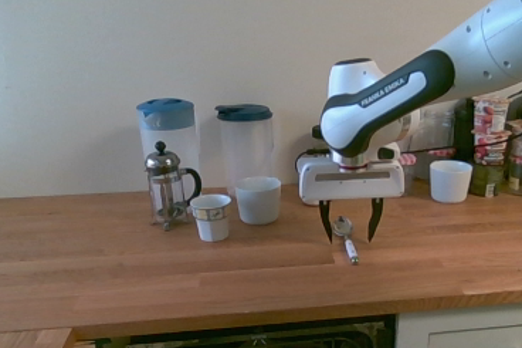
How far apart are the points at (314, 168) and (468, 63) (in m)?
0.385
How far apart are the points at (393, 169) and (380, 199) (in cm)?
6.8
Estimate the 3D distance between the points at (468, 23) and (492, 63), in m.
0.065
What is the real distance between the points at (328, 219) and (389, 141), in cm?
23.9
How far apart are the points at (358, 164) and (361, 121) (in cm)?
18.2
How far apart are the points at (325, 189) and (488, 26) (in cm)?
44.8
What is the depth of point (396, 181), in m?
1.067
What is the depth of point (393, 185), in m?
1.071
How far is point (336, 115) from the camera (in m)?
0.865
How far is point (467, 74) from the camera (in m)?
0.741
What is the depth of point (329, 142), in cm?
89.1
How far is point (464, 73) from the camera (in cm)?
74.1
